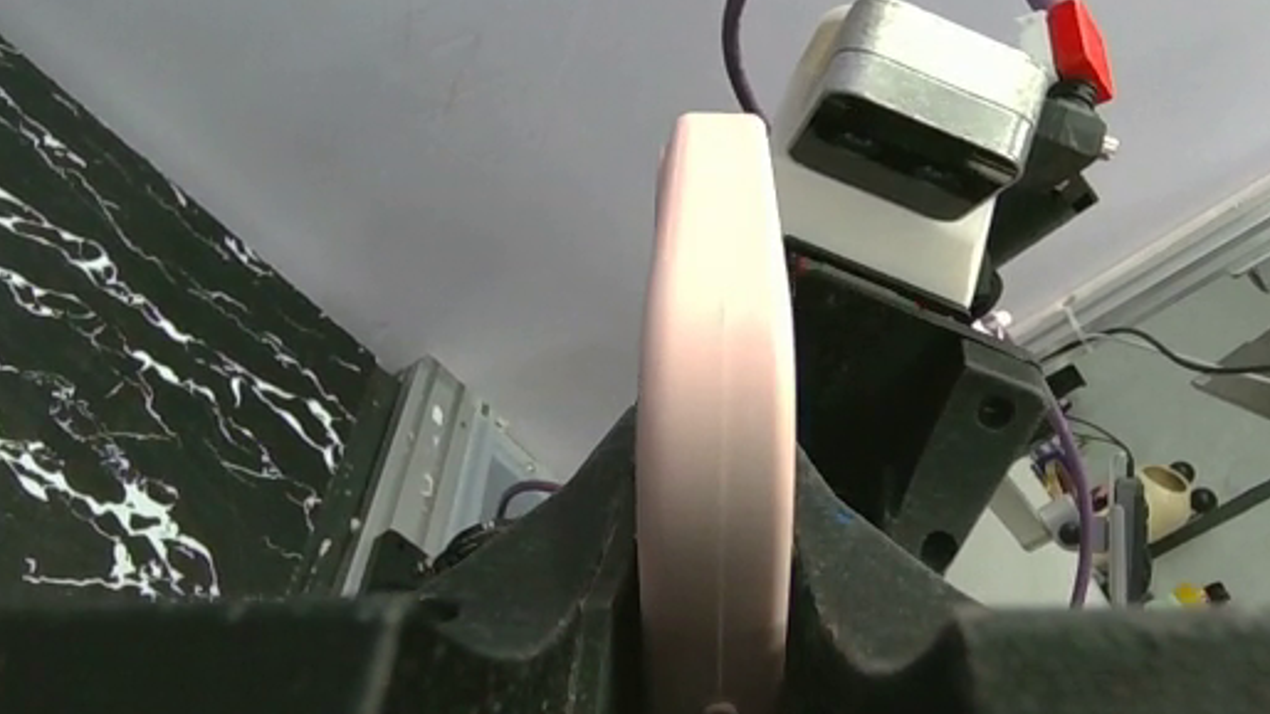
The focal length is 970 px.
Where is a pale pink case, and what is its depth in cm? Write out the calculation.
Position in the image: (717, 394)
Endpoints: (638, 505), (791, 505)
Size in the image = 791 - 638 = 153 px
True size: about 1.3 cm
Distance from the camera = focal length * true size / size in the image = 970 * 1.3 / 153 = 8.2 cm
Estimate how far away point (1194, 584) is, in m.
2.695
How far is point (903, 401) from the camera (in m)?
0.223
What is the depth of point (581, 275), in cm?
76.0
